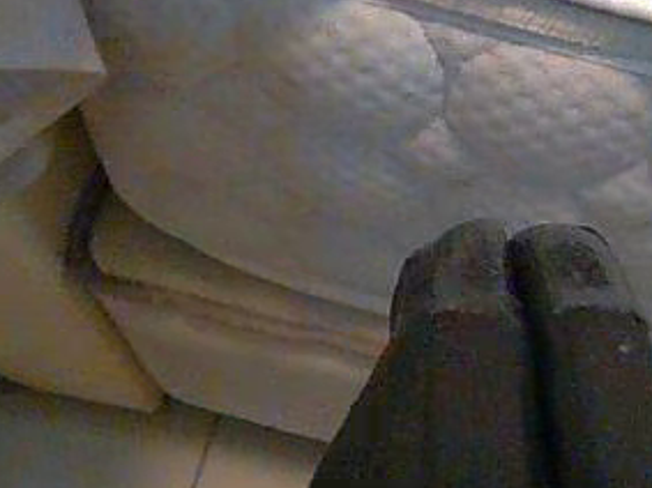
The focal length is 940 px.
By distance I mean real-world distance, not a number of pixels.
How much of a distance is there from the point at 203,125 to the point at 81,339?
0.289m

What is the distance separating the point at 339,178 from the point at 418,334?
339 mm

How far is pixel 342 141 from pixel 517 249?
0.300 m

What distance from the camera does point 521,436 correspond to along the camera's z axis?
0.217 feet

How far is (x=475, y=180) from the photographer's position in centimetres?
38.5

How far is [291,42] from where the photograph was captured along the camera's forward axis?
1.121 ft

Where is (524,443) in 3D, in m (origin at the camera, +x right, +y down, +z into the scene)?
(0.014, 0.014, 0.066)

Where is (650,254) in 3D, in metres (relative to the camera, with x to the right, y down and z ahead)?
(0.143, 0.005, 0.399)

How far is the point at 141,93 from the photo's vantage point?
15.57 inches

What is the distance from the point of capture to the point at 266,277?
52.5 cm

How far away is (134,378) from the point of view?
2.418 feet

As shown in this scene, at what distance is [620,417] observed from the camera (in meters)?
0.065

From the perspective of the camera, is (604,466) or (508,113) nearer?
(604,466)

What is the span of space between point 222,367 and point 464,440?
0.597 m

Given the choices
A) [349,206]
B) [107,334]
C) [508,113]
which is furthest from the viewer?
[107,334]

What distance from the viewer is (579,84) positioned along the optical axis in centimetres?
32.0

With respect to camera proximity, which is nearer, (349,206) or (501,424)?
(501,424)

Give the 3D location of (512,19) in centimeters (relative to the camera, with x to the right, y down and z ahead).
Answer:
(6.3, -7.5, 30.5)

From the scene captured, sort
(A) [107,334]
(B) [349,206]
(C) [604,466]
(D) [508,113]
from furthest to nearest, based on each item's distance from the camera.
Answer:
(A) [107,334] > (B) [349,206] > (D) [508,113] > (C) [604,466]

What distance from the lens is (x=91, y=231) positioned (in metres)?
0.538

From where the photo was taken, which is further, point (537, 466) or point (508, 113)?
point (508, 113)

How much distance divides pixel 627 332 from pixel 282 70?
29.4cm
